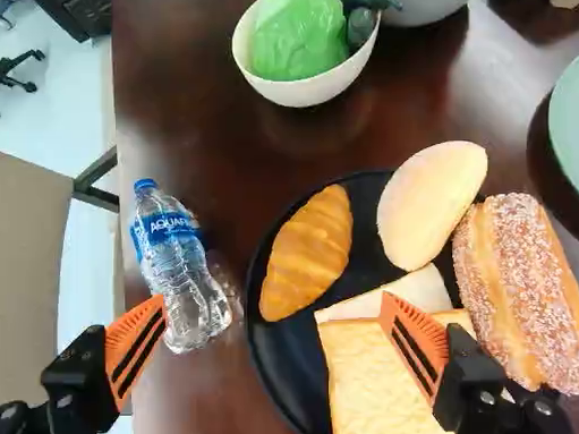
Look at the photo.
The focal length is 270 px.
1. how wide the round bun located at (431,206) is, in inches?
I'd say 2.4 in.
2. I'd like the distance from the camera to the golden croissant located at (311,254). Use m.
Its depth is about 0.231 m.
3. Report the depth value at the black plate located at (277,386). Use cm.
The depth is 23.5 cm.
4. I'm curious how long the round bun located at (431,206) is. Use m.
Probably 0.106 m.
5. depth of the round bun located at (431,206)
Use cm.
20.6 cm from the camera.
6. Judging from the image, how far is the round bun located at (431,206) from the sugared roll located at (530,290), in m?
It comes to 0.080 m.
